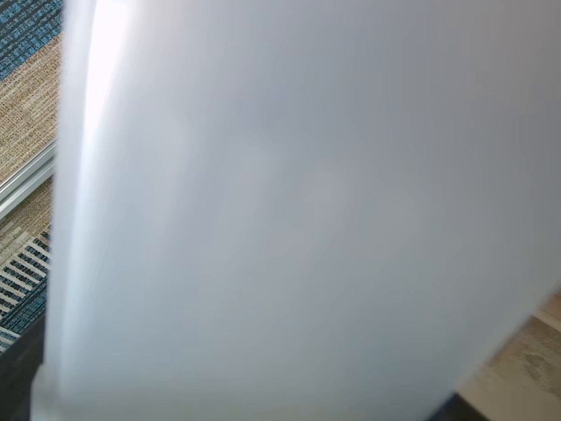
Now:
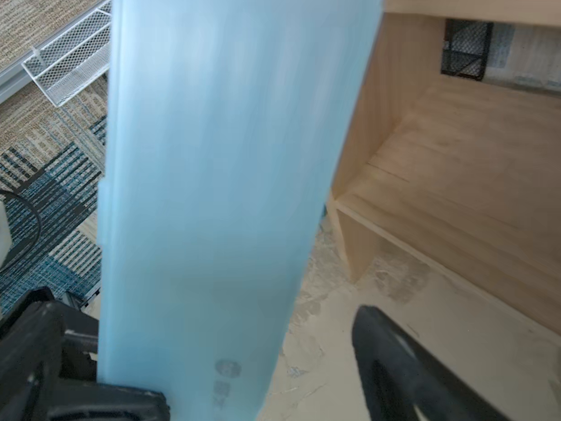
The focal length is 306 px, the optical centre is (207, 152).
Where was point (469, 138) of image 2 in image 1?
out of view
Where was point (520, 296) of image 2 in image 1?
out of view
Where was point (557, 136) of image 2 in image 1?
out of view
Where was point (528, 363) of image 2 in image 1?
out of view
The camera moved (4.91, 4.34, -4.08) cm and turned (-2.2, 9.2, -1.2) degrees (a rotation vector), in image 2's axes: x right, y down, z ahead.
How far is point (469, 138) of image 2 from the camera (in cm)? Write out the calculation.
Match in image 1: out of view, so can't triangulate
Estimated depth ≈ 29.9 cm
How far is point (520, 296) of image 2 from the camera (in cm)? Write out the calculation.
Match in image 1: out of view, so can't triangulate
Estimated depth ≈ 21.6 cm
